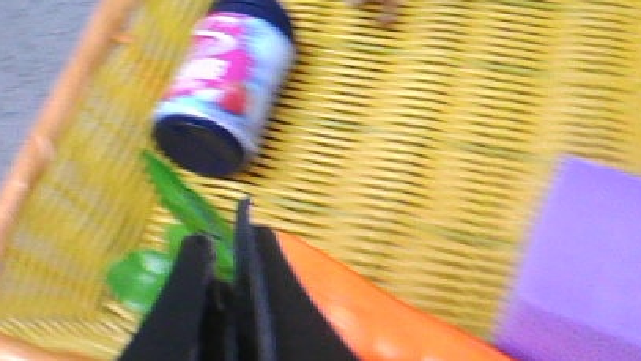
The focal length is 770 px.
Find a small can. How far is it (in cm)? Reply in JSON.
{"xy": [211, 114], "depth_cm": 31.9}
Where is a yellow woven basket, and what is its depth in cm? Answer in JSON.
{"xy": [418, 136], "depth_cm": 36.1}
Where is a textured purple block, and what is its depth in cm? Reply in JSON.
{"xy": [615, 311], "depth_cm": 24.2}
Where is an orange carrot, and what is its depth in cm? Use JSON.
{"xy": [418, 353], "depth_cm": 26.8}
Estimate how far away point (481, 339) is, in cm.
27.9
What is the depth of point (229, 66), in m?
0.335
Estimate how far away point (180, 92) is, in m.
0.330
